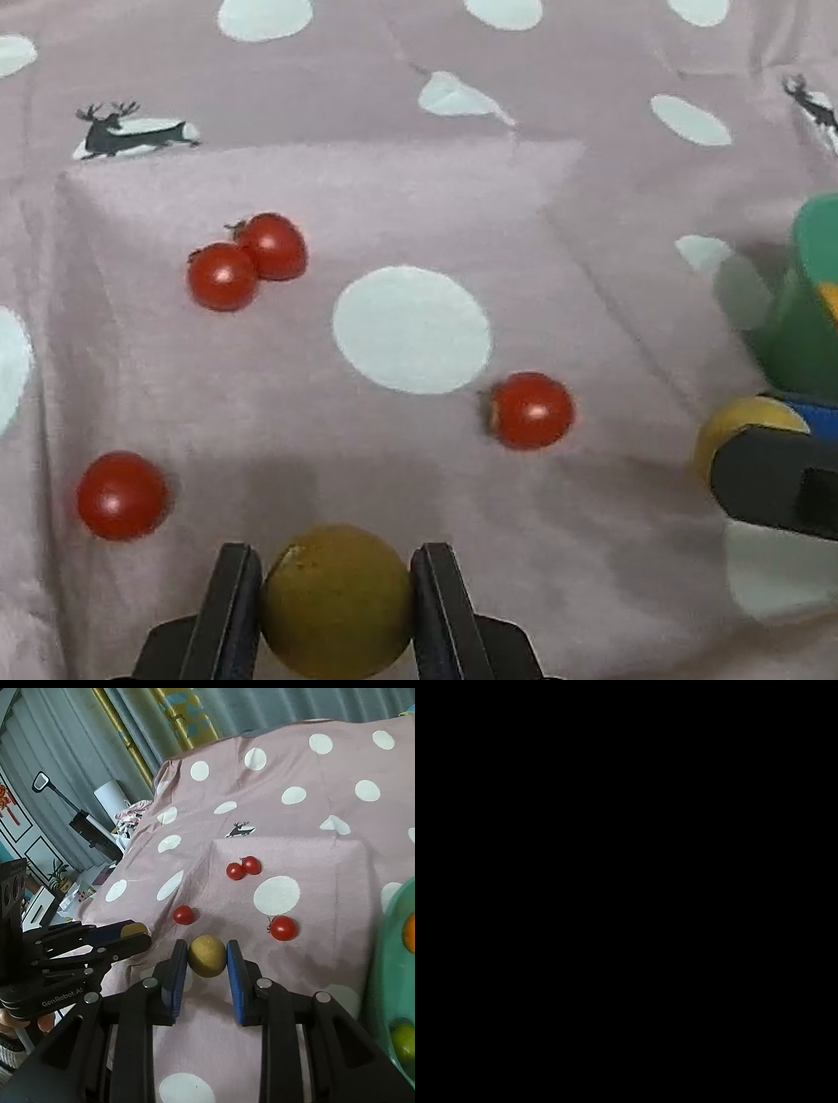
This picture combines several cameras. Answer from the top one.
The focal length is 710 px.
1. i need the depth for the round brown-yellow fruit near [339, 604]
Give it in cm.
From where the picture was taken, the round brown-yellow fruit near [339, 604] is about 10.3 cm away.
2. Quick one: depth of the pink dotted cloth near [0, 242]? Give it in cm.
The pink dotted cloth near [0, 242] lies at roughly 26.3 cm from the camera.
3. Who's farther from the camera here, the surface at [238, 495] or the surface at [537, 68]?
Between the surface at [537, 68] and the surface at [238, 495], the one that lies farther from the camera is the surface at [537, 68].
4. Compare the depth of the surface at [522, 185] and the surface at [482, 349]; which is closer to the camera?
Of the surface at [522, 185] and the surface at [482, 349], nearest the camera position is the surface at [482, 349].
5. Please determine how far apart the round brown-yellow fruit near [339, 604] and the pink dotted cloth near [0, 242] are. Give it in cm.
Taking depth into account, the round brown-yellow fruit near [339, 604] and the pink dotted cloth near [0, 242] are 24.6 cm apart.
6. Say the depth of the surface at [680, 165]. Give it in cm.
The surface at [680, 165] appears at a camera distance of 44.0 cm.
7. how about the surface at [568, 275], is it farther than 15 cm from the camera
yep
